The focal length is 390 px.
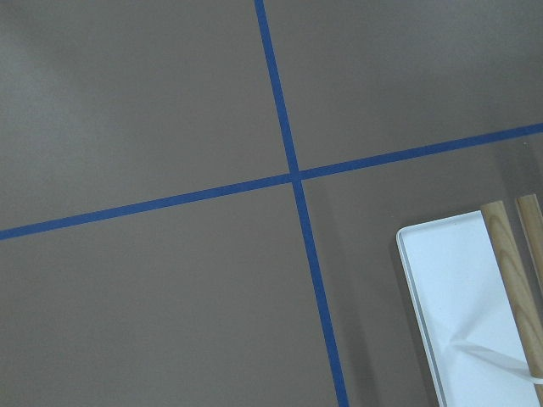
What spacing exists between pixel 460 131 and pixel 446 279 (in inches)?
6.15

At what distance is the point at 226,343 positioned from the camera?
0.39m

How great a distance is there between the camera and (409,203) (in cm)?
40.6

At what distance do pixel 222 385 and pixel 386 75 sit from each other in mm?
363

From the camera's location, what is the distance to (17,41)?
1.479ft

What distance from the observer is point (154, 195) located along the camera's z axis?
0.42 m

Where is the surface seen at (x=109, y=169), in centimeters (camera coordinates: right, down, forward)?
(-17.4, -3.9, 42.3)

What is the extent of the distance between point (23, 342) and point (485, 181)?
0.50 metres

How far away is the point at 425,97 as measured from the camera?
42.3 cm

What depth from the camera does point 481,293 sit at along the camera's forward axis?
0.39m

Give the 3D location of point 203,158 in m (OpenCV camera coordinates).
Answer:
(-0.073, -0.051, 0.421)

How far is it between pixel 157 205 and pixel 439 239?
0.29 m

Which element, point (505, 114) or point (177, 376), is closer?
point (177, 376)

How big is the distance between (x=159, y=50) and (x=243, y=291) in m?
0.28

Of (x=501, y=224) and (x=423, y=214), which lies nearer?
(x=501, y=224)

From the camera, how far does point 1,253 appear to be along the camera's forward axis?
41.3 centimetres

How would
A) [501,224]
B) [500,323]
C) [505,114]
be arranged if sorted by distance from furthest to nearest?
[505,114], [500,323], [501,224]

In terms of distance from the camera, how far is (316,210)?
0.41 metres

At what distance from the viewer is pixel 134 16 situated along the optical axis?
450mm

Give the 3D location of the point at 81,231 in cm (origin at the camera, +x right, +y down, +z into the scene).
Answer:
(-19.9, 2.6, 41.4)

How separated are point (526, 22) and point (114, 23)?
46.2 cm

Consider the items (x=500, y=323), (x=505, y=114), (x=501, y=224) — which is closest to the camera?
(x=501, y=224)

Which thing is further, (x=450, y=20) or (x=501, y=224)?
(x=450, y=20)
